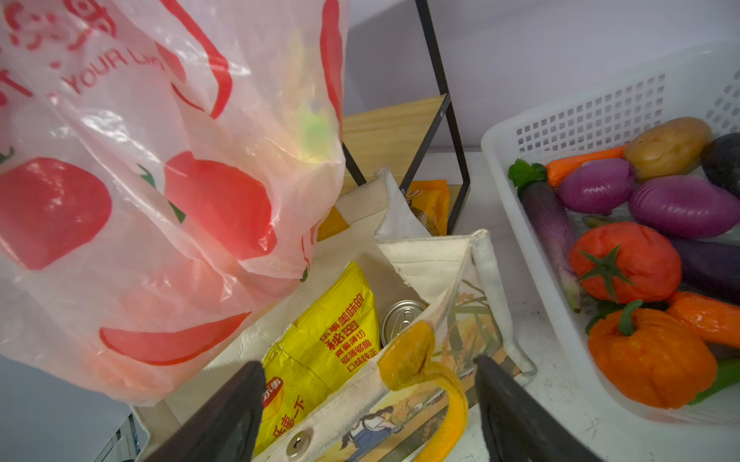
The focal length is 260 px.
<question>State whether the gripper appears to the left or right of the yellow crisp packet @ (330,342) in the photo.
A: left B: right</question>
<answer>B: right</answer>
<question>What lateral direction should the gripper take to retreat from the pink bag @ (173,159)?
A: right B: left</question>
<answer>A: right</answer>
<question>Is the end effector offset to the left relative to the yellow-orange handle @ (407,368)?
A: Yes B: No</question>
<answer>A: Yes</answer>
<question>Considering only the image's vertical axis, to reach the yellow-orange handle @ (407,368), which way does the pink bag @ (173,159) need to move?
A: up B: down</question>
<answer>B: down</answer>
